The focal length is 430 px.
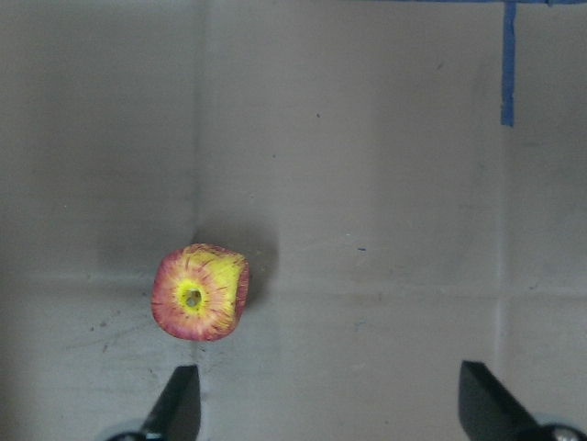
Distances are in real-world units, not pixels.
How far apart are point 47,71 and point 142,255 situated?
0.556 feet

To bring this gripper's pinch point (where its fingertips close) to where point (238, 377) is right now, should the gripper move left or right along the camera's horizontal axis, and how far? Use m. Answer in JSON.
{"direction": "left", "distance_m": 0.058}

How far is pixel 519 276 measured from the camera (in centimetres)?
34.4

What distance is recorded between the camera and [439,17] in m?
0.344

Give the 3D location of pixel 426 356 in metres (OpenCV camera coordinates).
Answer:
(0.105, 0.109, 0.345)

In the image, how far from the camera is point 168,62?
345 mm

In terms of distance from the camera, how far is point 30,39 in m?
0.347

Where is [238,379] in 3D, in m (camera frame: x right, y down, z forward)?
(-0.047, 0.129, 0.346)

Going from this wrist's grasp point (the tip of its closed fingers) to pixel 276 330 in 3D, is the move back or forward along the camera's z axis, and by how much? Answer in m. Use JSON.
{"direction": "forward", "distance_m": 0.186}

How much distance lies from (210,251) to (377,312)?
144 mm

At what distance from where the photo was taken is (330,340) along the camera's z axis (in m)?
0.345

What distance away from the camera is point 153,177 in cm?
34.6

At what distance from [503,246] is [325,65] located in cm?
20.5

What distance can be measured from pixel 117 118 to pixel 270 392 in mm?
254

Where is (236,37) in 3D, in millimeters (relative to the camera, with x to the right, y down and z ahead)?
(-48, -148, 345)

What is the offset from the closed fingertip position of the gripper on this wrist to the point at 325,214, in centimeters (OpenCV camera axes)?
(1.2, -6.2, 18.5)

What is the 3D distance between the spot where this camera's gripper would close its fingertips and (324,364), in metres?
0.195

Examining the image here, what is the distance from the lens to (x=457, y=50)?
0.344 meters

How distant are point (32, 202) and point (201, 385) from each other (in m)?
0.203

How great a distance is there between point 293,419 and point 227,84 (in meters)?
0.277

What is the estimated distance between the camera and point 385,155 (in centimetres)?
34.4

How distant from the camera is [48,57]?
0.346m
